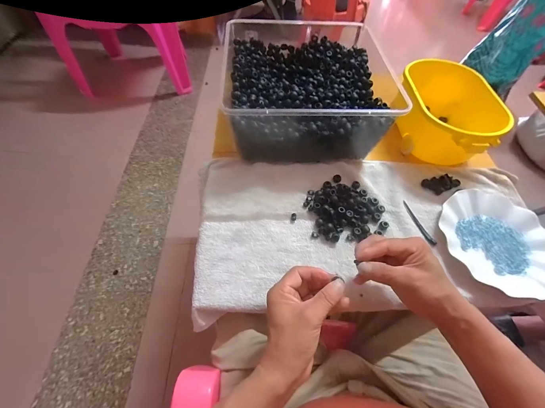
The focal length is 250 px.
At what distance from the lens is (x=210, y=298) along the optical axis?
0.362 meters

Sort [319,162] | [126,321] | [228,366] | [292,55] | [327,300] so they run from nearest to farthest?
[327,300] → [228,366] → [319,162] → [292,55] → [126,321]

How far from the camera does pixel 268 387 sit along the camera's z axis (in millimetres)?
253

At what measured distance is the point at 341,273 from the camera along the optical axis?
0.389 meters

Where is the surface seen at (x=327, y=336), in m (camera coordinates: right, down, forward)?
(0.122, 0.298, 0.559)

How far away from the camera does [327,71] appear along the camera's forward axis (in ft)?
1.705

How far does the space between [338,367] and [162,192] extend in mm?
931

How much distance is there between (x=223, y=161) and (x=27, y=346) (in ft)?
3.755

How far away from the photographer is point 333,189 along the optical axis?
17.68 inches

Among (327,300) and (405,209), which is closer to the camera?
(327,300)

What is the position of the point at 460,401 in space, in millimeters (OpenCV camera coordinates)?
(257, 270, 342)

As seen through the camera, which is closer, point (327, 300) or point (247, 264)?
point (327, 300)

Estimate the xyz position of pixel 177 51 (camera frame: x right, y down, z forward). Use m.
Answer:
(-0.493, -0.794, 1.301)

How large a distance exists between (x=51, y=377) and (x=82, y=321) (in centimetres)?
14.8

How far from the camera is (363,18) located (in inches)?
55.10

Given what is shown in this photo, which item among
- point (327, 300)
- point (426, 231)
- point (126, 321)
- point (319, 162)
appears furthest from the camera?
point (126, 321)

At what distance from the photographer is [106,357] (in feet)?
2.406

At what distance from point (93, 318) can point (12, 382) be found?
0.555 metres

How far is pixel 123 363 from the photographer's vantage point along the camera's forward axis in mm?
731

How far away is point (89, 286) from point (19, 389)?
1.798ft

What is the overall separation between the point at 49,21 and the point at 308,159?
62.13 inches

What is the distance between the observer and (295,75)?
549 mm

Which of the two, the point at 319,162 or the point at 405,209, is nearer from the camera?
the point at 405,209
